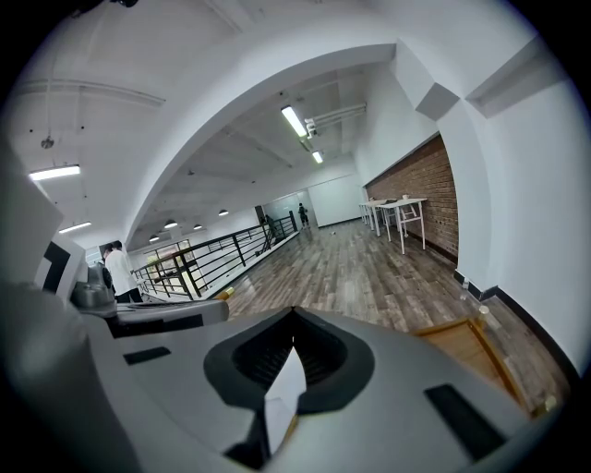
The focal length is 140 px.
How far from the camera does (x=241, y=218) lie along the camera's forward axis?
15.788 ft

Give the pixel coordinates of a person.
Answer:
(119, 271)

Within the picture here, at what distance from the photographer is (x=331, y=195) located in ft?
16.227

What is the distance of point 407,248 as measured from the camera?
6.223 feet

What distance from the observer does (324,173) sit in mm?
4820

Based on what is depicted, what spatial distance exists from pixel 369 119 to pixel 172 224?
6562 millimetres

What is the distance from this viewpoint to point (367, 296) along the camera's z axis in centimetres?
127.1

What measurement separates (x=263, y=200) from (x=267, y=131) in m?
2.604

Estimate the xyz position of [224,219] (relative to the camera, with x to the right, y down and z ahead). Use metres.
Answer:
(-2.580, -0.780, 4.856)

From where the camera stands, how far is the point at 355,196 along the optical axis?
4809 millimetres

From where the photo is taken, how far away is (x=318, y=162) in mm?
4714

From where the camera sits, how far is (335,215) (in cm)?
508.1

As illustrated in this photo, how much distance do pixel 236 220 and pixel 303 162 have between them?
10.738 feet

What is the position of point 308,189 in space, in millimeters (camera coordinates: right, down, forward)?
(545, -1894, 5047)

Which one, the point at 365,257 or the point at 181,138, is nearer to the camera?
the point at 181,138

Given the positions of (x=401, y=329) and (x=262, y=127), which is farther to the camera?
(x=262, y=127)

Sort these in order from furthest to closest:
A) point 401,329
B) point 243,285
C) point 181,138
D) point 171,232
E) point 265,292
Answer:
1. point 171,232
2. point 243,285
3. point 265,292
4. point 181,138
5. point 401,329

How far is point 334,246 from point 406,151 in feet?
7.630
